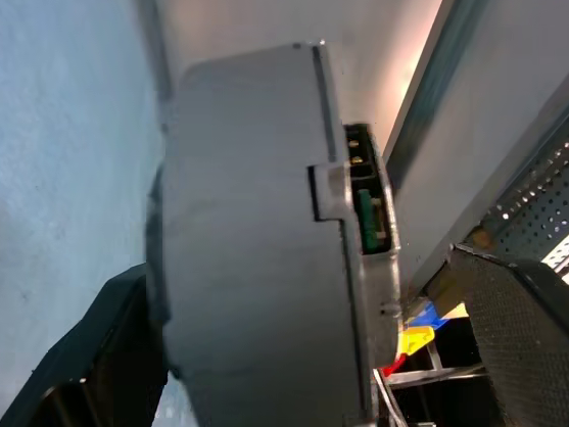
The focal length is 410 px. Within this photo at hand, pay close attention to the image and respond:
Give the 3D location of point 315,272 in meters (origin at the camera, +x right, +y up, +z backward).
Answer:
(0.005, -0.010, -0.065)

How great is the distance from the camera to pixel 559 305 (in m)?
0.067

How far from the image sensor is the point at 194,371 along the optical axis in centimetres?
6.7

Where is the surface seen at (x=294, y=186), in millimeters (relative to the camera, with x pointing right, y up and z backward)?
(2, 4, -68)

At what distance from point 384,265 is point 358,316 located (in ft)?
0.036

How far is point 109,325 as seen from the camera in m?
0.068

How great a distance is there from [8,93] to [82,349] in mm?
251

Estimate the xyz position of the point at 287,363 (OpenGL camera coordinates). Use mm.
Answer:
(1, -25, -66)

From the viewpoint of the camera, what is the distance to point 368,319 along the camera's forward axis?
0.071 metres

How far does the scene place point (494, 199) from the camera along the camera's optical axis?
78.2cm

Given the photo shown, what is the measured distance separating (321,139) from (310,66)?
19mm

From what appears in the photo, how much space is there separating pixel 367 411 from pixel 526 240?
0.801 metres

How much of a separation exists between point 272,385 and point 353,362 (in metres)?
0.014

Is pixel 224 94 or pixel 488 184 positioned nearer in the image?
pixel 224 94

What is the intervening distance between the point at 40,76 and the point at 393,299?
0.317 metres

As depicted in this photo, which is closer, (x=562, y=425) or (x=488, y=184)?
(x=562, y=425)

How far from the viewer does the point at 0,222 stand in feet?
0.741

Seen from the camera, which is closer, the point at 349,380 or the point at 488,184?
the point at 349,380

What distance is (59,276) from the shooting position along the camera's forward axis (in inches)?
11.32

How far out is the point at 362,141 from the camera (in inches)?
3.60

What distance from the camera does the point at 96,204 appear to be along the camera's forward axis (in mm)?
379
